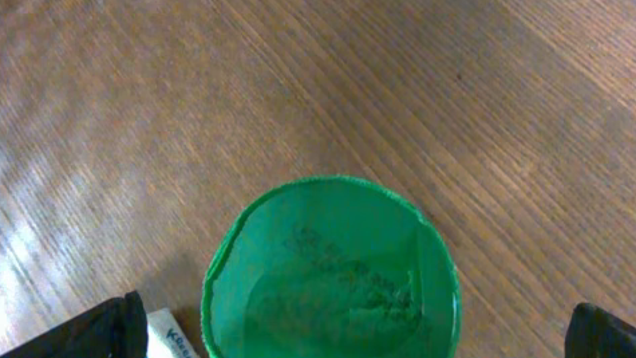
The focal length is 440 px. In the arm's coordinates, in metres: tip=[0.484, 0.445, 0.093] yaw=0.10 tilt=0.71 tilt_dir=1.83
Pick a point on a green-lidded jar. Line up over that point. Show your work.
Green-lidded jar: at (328, 292)
Going straight down, the gripper lands at: (351, 323)
Gap right in the image: about -0.006 m
Gap up in the image: about 0.007 m
Image right, in the arm's axes = (cos(yaw), sin(yaw)) = (cos(0.10), sin(0.10)) = (0.995, 0.100)
Image up, in the arm's axes = (-sin(yaw), cos(yaw)) = (-0.100, 0.995)
Move = gap right * image right + gap up * image up = -0.006 * (0.995, 0.100) + 0.007 * (-0.100, 0.995) = (-0.007, 0.006) m
Goal = tip + move = (0.484, 0.445) + (-0.007, 0.006) = (0.477, 0.451) m
Length of the move = sqrt((-0.007)^2 + 0.006^2) = 0.009 m
Lined up before moving (within 0.02 m)? 0.009 < 0.02, so yes
